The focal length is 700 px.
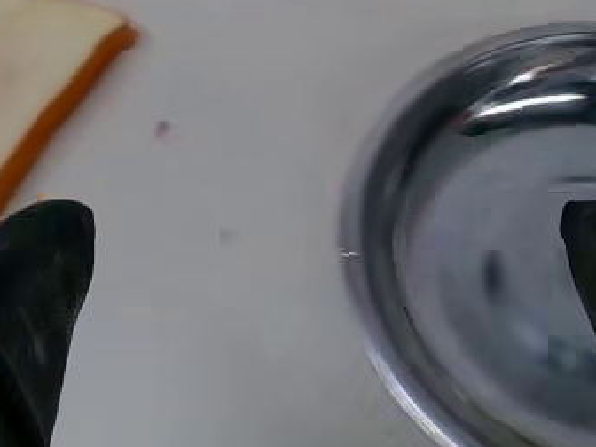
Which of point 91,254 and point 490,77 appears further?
point 490,77

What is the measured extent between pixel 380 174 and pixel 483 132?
1.52 inches

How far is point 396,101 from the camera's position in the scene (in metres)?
0.21

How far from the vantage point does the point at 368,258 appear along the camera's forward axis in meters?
0.20

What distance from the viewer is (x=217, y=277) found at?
0.21 metres

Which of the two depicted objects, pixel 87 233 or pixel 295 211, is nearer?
pixel 87 233

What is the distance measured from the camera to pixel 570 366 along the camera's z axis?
0.18 meters

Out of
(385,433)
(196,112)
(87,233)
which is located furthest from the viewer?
(196,112)

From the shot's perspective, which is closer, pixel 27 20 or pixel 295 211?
pixel 295 211

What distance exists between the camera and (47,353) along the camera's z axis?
3.14 inches

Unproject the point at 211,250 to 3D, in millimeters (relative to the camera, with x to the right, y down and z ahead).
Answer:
(-26, 8, 211)

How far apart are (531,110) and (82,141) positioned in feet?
0.48

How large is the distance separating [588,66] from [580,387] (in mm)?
97

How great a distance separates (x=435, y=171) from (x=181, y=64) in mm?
100

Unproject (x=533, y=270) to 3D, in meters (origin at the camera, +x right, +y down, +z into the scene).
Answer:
(0.064, 0.012, 0.196)

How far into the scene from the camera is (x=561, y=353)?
182mm

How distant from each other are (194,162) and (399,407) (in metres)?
0.10

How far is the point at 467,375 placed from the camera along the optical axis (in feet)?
0.60

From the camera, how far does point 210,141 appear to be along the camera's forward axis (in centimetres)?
23.1

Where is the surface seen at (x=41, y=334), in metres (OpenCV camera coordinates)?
(-0.029, 0.012, 0.078)

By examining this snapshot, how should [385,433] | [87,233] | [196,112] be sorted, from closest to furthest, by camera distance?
[87,233], [385,433], [196,112]

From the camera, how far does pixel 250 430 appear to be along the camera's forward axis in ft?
0.61

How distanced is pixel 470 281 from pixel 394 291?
0.068 ft
